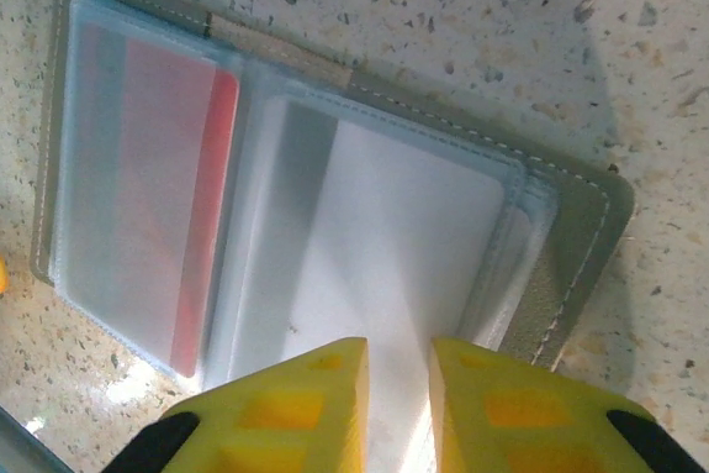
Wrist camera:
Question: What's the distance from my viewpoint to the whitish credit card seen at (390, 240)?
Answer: Approximately 9.5 cm.

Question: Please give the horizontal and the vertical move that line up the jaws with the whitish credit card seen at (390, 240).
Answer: 0.2 cm to the left; 2.0 cm up.

